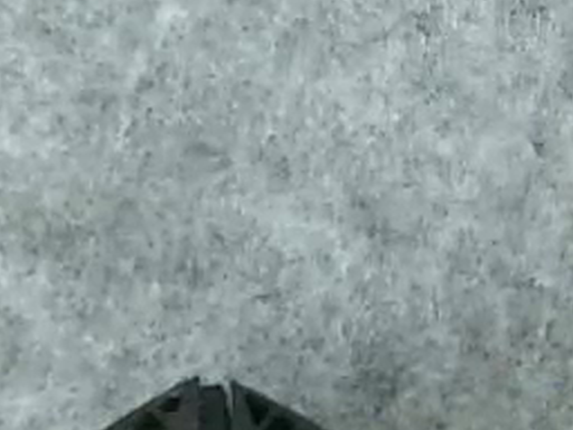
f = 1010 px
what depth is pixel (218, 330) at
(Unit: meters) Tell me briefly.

The depth of pixel (218, 330) is 0.133 meters.

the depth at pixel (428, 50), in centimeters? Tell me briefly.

Pixel (428, 50) sits 14.0 centimeters from the camera.

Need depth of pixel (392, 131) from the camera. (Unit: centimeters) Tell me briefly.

The depth of pixel (392, 131) is 13.9 centimeters.

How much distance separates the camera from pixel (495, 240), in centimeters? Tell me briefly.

Relative to the camera, pixel (495, 240) sits at a depth of 13.9 centimeters.

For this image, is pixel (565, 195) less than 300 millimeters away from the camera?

yes

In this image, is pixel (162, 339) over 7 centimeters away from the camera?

yes

